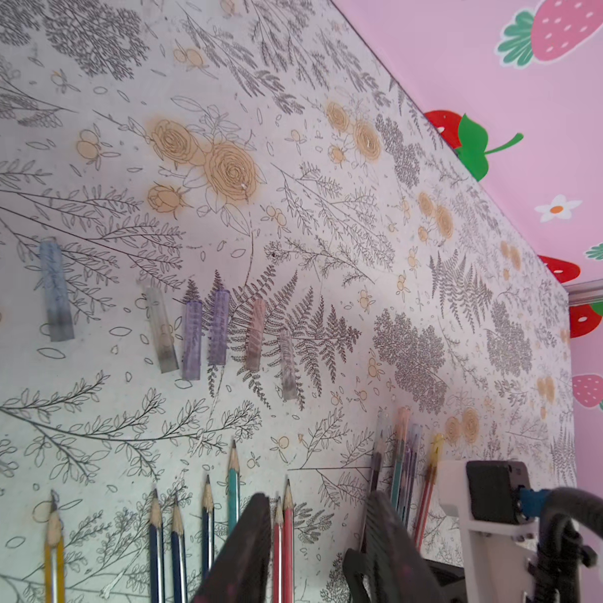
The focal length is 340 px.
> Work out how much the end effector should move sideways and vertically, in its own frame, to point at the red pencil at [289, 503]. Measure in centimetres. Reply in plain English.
The in-plane displacement from the gripper axis to the red pencil at [289, 503] amounts to 2.3 centimetres to the left and 12.6 centimetres down.
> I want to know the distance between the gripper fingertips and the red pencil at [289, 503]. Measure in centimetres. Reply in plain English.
From the fingertips, the distance to the red pencil at [289, 503] comes to 15.6 centimetres.
